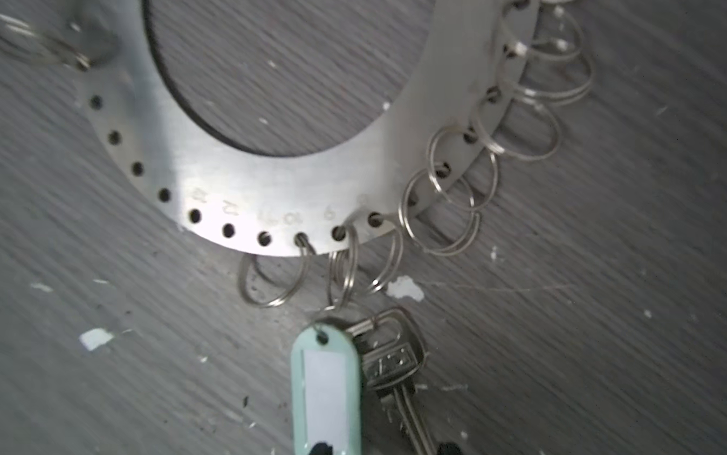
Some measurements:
distance from camera to the spot at pixel (x=199, y=283) (centimetres): 11.8
the spot at pixel (x=441, y=85) distance from viewpoint (centimetres): 10.3
the table at (x=705, y=262) observed depth (centimetres): 9.2
the spot at pixel (x=680, y=272) depth (from camera) (centimetres): 9.3
